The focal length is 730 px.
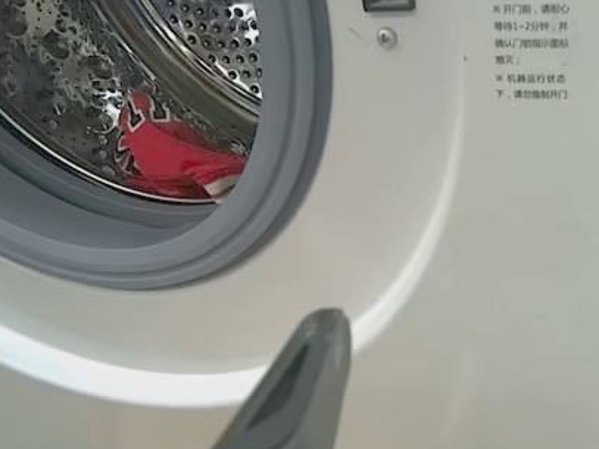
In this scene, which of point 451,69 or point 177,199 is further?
point 177,199

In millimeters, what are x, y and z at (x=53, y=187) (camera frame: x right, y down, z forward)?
(-150, -22, 498)

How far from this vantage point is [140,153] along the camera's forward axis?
480 mm

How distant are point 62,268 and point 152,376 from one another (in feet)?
0.28

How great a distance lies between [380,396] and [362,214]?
106 millimetres

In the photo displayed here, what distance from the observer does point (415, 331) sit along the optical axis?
353 millimetres

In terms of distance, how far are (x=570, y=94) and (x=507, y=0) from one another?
1.64 inches

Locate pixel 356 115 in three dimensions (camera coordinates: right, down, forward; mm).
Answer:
(26, -48, 322)

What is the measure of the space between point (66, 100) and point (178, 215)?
16.3 centimetres

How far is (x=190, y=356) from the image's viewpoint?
0.46 meters

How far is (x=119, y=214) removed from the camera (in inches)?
18.85

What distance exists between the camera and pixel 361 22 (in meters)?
0.30

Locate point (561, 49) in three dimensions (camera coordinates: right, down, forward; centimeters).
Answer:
(9.3, -6.4, 25.2)

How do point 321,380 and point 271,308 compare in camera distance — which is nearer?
point 321,380

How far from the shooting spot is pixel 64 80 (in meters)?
0.57

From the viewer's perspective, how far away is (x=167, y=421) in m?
0.48

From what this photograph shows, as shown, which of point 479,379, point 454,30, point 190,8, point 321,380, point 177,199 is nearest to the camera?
point 321,380

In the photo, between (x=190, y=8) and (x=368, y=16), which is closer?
(x=368, y=16)

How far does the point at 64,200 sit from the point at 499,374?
0.29 metres

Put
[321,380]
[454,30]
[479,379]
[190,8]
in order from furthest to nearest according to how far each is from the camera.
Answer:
[190,8] > [479,379] > [454,30] > [321,380]

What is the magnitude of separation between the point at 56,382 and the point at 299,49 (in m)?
0.29

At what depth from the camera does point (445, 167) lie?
0.31 meters

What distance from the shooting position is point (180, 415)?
0.47 meters
